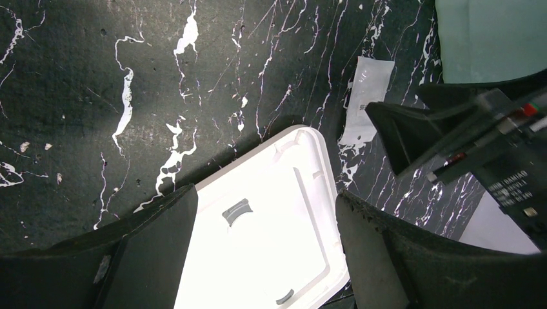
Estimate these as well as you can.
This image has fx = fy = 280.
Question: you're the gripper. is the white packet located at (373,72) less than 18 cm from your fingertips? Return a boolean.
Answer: False

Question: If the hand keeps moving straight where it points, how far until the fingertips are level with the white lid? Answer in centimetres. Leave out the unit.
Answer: 3.4

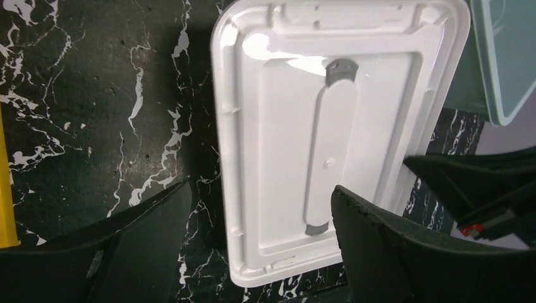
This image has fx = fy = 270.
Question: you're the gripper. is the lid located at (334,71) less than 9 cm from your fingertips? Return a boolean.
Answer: False

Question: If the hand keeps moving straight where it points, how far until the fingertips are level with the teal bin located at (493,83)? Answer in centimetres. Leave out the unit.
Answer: 17.7

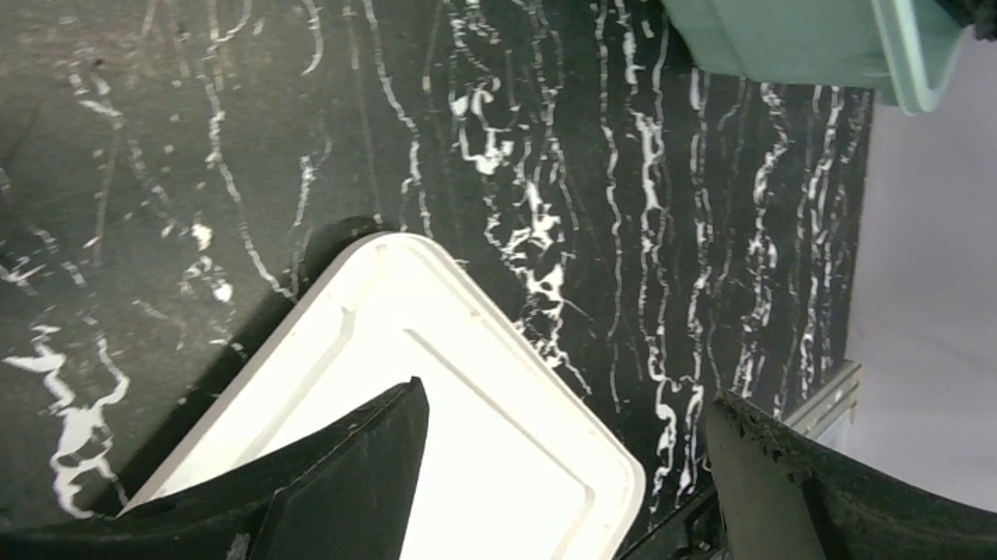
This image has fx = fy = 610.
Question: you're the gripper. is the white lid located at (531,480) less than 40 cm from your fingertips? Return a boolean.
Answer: True

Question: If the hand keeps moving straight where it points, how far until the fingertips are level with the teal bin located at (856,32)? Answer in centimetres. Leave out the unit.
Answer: 20.7

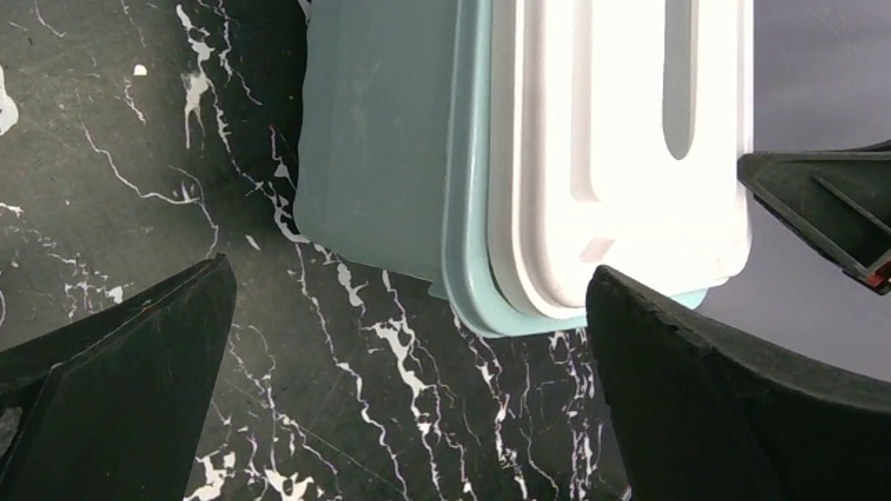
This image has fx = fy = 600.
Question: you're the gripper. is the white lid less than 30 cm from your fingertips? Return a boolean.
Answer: True

